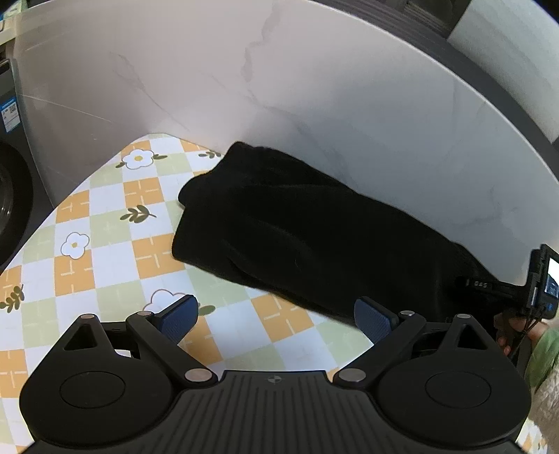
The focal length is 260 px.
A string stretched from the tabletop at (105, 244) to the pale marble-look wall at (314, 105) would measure 309 mm.
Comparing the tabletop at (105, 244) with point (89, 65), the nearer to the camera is the tabletop at (105, 244).
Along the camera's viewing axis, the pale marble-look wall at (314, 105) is 304 mm out.
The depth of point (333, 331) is 271 mm.
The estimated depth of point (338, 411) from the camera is 47 mm.
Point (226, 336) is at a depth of 239 mm.
